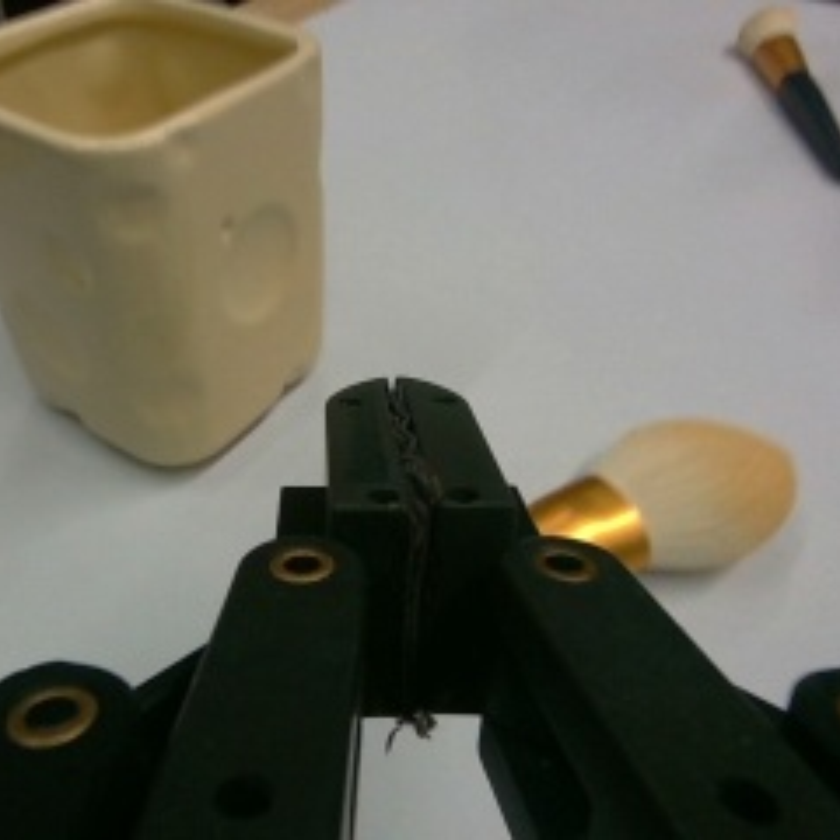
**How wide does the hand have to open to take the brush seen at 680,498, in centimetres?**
About 4.1 cm

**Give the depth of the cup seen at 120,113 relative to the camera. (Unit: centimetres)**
About 23.8 cm

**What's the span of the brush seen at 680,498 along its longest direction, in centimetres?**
About 6.4 cm

